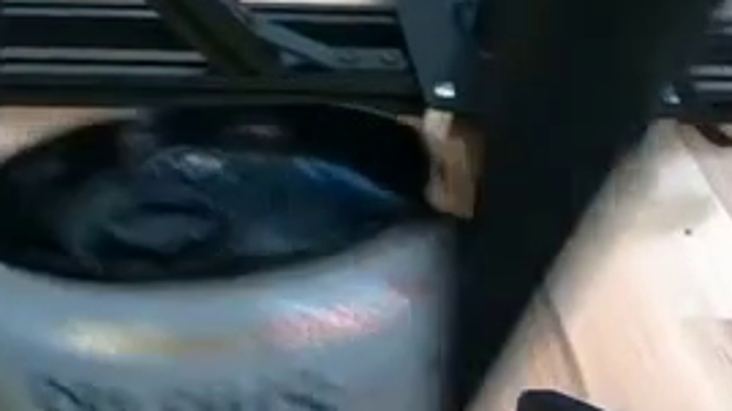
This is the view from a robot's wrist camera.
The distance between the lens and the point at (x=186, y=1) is 395mm.
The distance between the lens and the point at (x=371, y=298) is 80mm.
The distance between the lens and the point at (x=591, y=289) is 376mm.
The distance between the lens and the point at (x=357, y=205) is 94mm.
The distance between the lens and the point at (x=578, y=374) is 340mm.
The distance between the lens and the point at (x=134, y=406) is 76mm.
